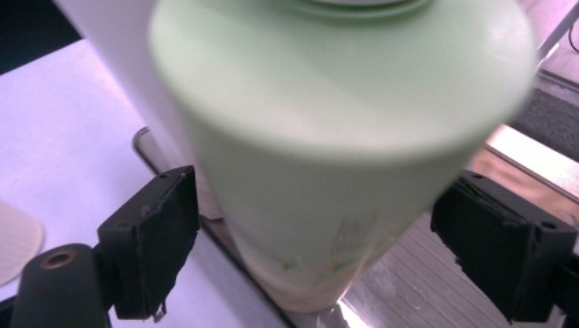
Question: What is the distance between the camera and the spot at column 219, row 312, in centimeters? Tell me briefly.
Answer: The spot at column 219, row 312 appears at a camera distance of 19.7 cm.

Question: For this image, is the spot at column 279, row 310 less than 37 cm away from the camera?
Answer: yes

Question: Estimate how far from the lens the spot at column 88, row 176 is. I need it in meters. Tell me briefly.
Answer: The camera sees the spot at column 88, row 176 at a depth of 0.255 m.

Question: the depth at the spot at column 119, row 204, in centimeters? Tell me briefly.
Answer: The estimated depth of the spot at column 119, row 204 from the camera is 24.1 cm.

